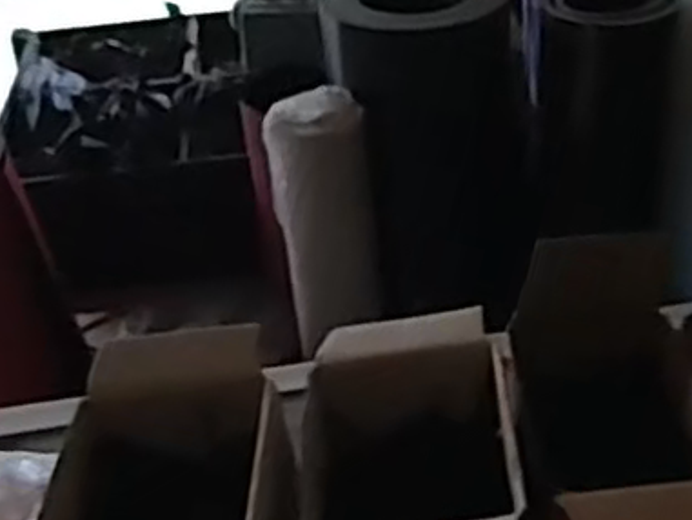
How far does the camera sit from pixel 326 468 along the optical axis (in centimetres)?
53.2

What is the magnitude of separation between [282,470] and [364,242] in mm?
975

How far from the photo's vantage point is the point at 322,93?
142.7 cm

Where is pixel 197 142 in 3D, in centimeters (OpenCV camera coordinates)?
(-23.9, -18.9, 185.0)

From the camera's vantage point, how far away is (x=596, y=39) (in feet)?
4.462

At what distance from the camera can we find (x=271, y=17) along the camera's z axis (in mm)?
2116

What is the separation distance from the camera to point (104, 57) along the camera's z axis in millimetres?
2337

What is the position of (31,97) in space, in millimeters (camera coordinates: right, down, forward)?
(-547, -283, 2028)

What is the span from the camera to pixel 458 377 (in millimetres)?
547

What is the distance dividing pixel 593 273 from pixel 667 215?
1.073m

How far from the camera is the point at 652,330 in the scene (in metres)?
0.561

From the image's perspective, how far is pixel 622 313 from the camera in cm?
56.0

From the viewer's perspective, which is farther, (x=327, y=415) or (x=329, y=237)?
(x=329, y=237)

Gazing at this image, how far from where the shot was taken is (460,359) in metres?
0.550

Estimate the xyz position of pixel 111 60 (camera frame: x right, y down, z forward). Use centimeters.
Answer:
(-47.4, -40.4, 234.9)

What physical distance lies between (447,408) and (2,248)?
1132mm

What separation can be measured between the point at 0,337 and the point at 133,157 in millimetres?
365

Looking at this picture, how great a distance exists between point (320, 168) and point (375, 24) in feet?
0.647

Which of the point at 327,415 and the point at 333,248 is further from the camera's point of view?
the point at 333,248

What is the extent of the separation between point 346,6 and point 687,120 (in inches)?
19.86
